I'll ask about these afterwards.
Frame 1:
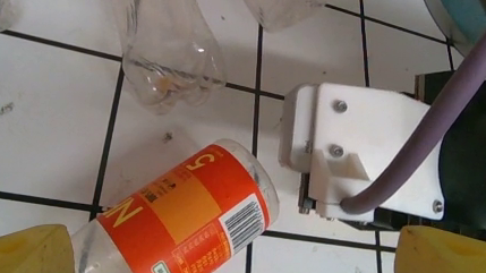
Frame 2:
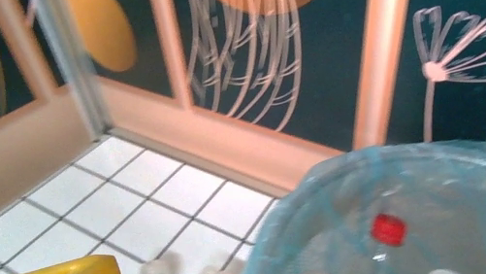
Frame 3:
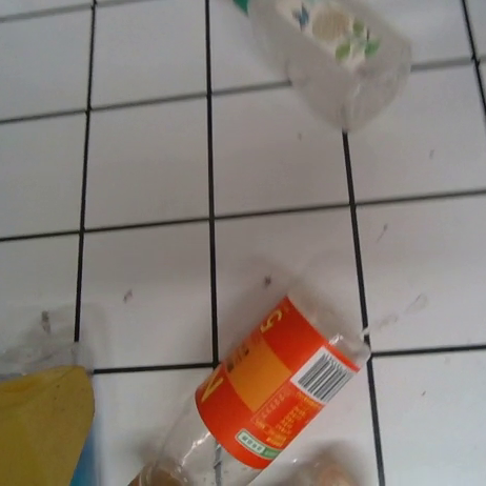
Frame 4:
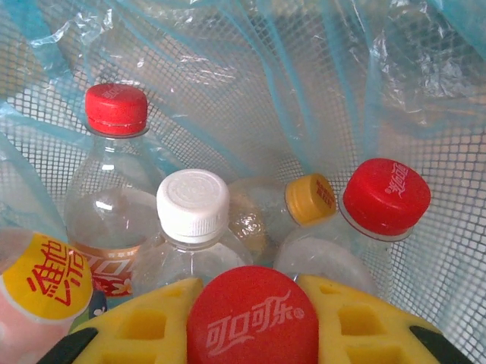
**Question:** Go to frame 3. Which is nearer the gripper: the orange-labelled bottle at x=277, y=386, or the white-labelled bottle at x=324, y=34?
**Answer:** The orange-labelled bottle.

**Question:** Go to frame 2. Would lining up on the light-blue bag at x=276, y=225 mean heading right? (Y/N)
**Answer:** N.

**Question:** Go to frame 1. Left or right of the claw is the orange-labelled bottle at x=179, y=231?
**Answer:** Left.

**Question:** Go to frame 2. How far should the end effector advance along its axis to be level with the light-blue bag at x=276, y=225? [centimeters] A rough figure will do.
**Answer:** 14 cm.

